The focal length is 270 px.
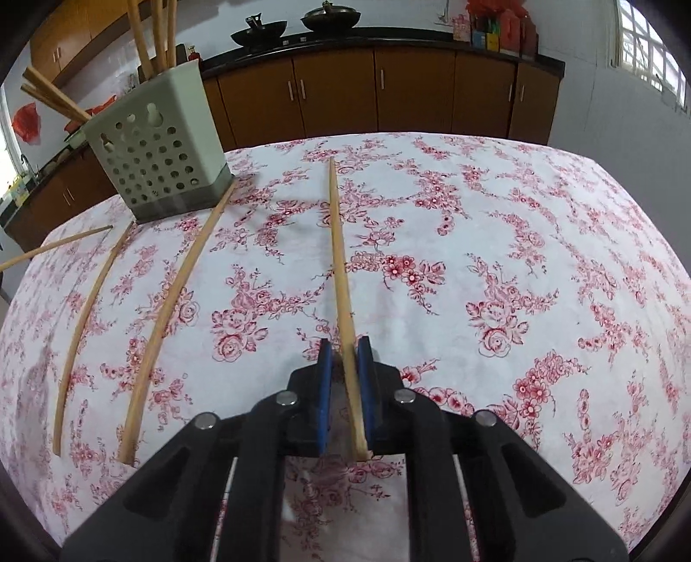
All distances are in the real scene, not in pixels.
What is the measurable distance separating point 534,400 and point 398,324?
87mm

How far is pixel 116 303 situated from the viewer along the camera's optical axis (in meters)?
0.16

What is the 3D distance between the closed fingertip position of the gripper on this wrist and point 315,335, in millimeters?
20

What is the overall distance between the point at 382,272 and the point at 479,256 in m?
0.07

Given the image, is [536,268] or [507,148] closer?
[536,268]

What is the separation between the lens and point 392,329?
0.446 feet

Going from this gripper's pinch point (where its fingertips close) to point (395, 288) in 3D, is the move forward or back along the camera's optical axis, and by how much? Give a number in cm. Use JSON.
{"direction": "forward", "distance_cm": 2.3}

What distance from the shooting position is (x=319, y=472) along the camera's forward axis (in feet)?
0.31

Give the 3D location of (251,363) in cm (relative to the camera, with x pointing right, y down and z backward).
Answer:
(-4.9, 4.3, -12.9)

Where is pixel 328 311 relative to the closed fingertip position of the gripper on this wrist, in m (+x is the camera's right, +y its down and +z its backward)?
(-0.010, -0.020, -0.017)

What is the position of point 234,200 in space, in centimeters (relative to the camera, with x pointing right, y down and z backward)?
(-10.5, -7.8, -23.1)

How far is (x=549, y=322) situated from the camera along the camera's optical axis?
125 mm

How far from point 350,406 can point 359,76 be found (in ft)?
4.39

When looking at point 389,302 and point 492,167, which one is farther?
point 492,167

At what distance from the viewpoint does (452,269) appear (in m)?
0.16

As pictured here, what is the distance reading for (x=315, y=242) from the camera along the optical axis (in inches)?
7.20

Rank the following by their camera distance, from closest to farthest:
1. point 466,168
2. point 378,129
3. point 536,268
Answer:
point 536,268 → point 466,168 → point 378,129

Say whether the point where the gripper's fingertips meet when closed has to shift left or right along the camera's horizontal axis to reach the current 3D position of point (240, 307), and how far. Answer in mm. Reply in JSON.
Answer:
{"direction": "left", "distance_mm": 64}

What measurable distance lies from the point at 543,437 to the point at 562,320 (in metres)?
0.08

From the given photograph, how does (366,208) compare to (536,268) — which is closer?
(536,268)

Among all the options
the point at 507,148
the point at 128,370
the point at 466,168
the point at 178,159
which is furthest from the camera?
the point at 507,148

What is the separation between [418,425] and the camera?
6.3 centimetres

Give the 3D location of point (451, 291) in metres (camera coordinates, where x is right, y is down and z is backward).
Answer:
(0.063, 0.006, -0.147)

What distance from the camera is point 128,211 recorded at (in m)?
0.26

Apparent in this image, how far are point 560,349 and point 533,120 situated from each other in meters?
1.72

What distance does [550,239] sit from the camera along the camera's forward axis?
169 millimetres

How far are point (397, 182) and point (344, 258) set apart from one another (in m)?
0.10
